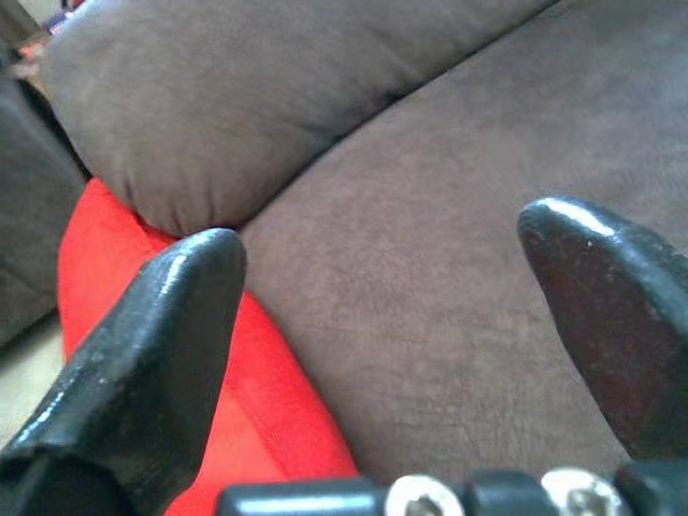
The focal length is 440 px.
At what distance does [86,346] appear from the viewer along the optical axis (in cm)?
6.1

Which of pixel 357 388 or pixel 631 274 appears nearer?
pixel 631 274

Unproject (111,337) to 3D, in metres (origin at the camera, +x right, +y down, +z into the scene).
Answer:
(-0.033, 0.012, 0.061)

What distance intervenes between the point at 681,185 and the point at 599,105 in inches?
3.84

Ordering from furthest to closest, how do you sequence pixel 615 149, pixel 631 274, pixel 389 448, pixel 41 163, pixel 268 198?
pixel 41 163 → pixel 268 198 → pixel 615 149 → pixel 389 448 → pixel 631 274

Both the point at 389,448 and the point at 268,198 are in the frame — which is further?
the point at 268,198

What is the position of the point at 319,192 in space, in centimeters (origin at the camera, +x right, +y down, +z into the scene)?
(-1.8, -5.0, 34.8)

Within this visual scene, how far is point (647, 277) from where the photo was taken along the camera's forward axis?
6.4cm

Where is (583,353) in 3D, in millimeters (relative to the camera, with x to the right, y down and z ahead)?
(46, 19, 82)

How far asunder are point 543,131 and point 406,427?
227 millimetres

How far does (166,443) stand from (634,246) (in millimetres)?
80

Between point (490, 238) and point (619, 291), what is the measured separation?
194mm

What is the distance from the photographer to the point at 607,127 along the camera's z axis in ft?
0.944

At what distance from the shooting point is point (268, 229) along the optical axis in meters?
0.344

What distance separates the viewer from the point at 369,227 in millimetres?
303

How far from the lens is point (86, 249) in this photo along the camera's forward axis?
35.9 centimetres

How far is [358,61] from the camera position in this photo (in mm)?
356

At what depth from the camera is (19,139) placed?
0.779m

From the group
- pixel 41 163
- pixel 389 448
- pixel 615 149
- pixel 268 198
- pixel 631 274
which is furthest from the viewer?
pixel 41 163

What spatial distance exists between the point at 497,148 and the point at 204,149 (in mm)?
215

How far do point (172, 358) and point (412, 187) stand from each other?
269 millimetres

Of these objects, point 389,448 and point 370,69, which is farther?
point 370,69

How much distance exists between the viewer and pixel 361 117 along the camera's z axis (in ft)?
1.171
